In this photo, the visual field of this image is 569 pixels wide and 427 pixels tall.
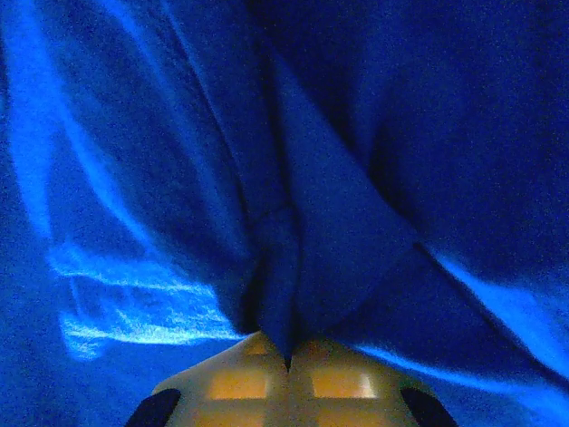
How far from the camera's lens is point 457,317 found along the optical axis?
8.1 centimetres

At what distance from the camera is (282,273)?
86 millimetres

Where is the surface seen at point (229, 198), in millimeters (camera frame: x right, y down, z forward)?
(-13, -3, 85)

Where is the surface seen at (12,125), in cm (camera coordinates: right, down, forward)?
(-7.4, -2.4, 9.6)

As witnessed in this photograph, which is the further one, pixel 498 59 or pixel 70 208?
pixel 70 208

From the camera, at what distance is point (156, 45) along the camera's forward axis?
7.7 cm

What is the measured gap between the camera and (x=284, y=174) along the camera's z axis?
8.3 centimetres

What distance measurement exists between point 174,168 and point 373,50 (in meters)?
0.052

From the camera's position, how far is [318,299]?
0.285ft

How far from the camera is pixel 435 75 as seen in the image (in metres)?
0.065

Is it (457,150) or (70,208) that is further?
(70,208)

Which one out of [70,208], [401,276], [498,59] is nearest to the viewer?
[498,59]

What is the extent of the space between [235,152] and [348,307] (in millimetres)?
45

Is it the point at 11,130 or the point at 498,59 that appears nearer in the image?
the point at 498,59

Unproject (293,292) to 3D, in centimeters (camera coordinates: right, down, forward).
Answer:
(0.2, 1.9, 8.6)

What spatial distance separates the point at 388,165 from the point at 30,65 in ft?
0.293

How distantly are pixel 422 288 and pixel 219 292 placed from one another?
4.9 cm

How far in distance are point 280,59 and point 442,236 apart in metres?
0.050

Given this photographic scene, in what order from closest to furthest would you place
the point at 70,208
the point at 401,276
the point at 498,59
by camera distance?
the point at 498,59, the point at 401,276, the point at 70,208

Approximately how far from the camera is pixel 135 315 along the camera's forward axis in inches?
4.12

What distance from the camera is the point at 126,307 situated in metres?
0.107

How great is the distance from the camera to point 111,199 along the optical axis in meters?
0.091
